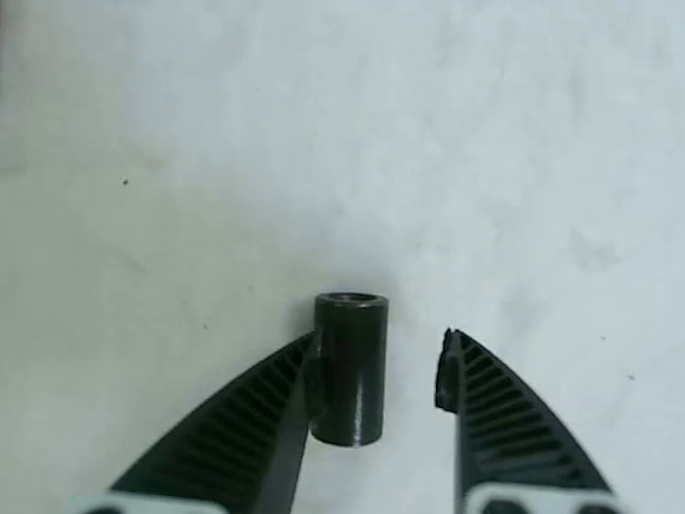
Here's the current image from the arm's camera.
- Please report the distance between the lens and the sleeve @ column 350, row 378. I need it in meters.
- 0.118 meters
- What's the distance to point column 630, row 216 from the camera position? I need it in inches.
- 5.5 inches
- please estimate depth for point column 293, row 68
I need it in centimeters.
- 13.0 centimeters
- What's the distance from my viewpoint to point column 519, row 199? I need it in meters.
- 0.138 meters
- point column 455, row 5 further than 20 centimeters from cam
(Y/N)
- N
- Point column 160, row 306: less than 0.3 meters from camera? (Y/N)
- Y
